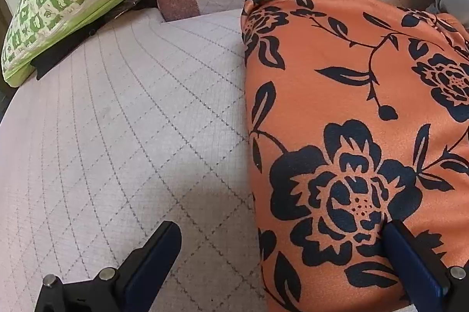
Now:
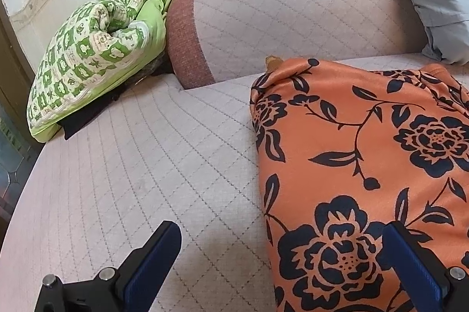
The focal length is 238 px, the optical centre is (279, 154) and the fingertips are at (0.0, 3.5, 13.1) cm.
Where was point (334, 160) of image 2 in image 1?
[345, 77]
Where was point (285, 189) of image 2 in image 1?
[283, 100]
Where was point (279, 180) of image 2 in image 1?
[275, 89]
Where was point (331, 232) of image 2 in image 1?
[343, 163]
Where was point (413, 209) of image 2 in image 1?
[432, 150]
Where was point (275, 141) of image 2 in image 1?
[272, 47]
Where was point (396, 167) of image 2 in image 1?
[416, 98]
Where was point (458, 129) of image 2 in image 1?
out of view
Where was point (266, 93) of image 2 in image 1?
[263, 5]
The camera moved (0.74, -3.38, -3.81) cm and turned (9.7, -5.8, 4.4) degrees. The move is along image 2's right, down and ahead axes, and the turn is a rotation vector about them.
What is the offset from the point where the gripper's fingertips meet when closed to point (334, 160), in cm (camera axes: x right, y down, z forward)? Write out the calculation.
Same point in image 1: (345, 77)
Lens distortion: too large to triangulate
Depth ~ 16.7 cm
Right of the camera = (x - centre x) * depth / focal length = (334 - 279) * 16.7 / 238 = 3.9 cm
Down from the camera = (y - centre y) * depth / focal length = (160 - 154) * 16.7 / 238 = 0.4 cm
From the fingertips = (right, down, depth) - fingertips = (3.9, 0.4, 16.7) - (0.0, 3.5, 13.1) = (3.9, -3.1, 3.6) cm
Between the fingers? no
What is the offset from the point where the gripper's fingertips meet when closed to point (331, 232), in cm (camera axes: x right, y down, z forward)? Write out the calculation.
Same point in image 1: (343, 163)
Lens distortion: too large to triangulate
Depth ~ 13.9 cm
Right of the camera ~ 3.2 cm
Down from the camera ~ 4.8 cm
From the fingertips = (right, down, depth) - fingertips = (3.2, 4.8, 13.9) - (0.0, 3.5, 13.1) = (3.2, 1.3, 0.8) cm
Between the fingers? maybe
